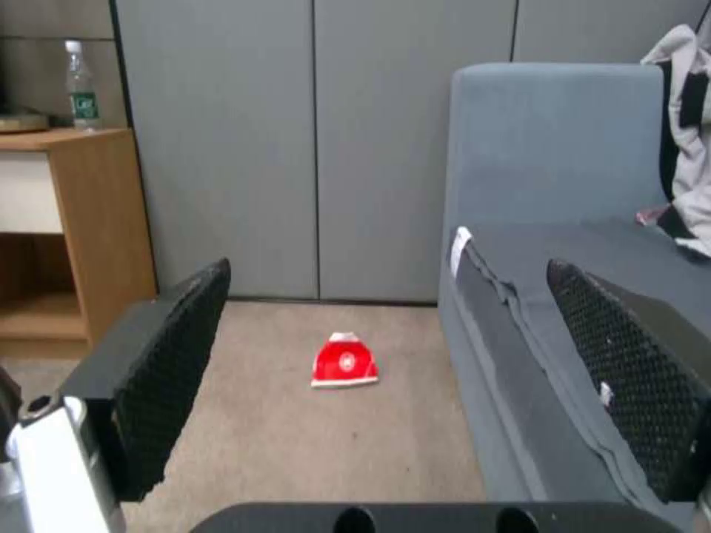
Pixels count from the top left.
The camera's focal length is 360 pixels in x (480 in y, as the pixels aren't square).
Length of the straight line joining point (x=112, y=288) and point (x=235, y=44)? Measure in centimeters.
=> 64.6 centimeters
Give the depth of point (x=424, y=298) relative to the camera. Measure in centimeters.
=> 130.0 centimeters
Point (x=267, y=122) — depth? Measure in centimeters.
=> 113.2 centimeters
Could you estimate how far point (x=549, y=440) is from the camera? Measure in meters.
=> 0.438 meters
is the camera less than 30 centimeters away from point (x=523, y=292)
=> no
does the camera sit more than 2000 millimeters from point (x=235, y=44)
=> no
